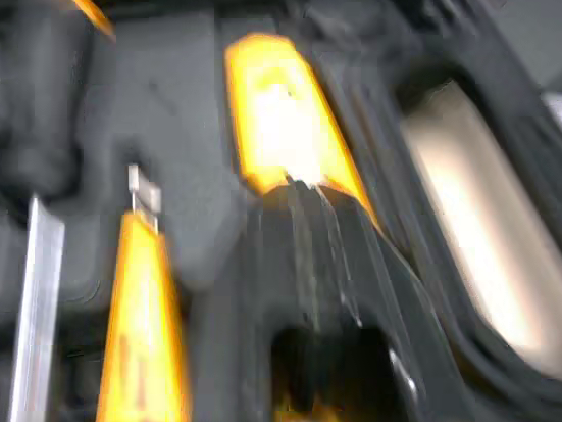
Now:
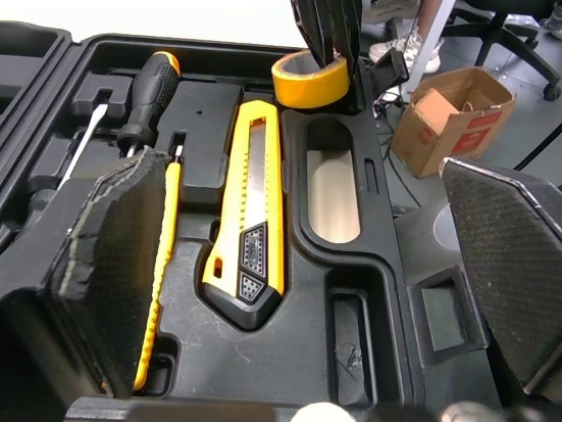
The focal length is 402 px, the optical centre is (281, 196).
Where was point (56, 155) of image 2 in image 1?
out of view
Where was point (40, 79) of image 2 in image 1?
out of view
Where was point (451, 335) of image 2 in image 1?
out of view
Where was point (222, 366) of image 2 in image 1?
out of view
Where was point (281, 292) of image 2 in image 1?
out of view
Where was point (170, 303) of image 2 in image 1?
out of view
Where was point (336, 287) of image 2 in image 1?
out of view
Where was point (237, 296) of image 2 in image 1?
out of view
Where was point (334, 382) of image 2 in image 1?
out of view
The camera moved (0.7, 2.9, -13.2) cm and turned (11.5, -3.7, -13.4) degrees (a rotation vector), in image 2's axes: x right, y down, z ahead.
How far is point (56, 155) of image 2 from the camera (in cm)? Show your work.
In image 1: out of view, so can't triangulate
Depth by eye: about 20.8 cm
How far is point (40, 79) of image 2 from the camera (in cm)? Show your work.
In image 1: out of view, so can't triangulate
Depth by eye: about 23.5 cm
